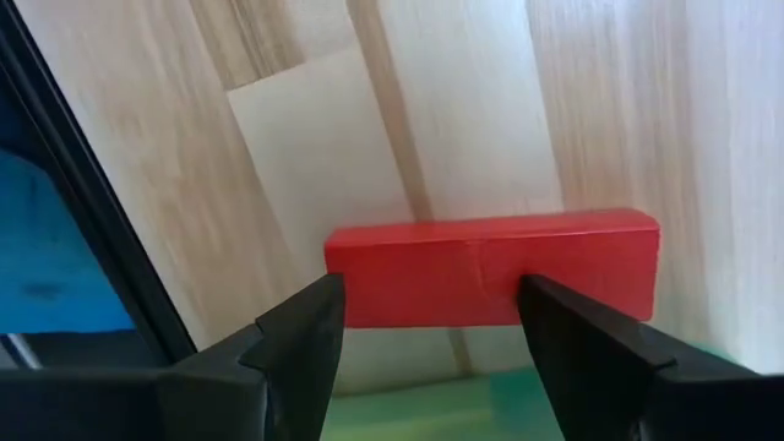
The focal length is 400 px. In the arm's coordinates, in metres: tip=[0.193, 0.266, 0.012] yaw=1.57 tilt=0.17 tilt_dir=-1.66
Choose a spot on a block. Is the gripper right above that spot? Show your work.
Block: pixel (491, 270)
Spot straight below the gripper: (440, 288)
Offset right in the image ≈ 0.014 m
Offset up in the image ≈ 0.006 m
Image right, in the arm's axes = (cos(yaw), sin(yaw)) = (cos(1.57), sin(1.57)) = (0.001, 1.000)
Image up, in the arm's axes = (-sin(yaw), cos(yaw)) = (-1.000, 0.001)
Move = offset right * image right + offset up * image up = 0.014 * (0.001, 1.000) + 0.006 * (-1.000, 0.001) = (-0.006, 0.014) m
New position = tip + move = (0.193, 0.266) + (-0.006, 0.014) = (0.187, 0.280) m
Length of the move = sqrt((-0.006)^2 + 0.014^2) = 0.015 m
Lined up (within 0.02 m)? 0.015 < 0.02, so yes
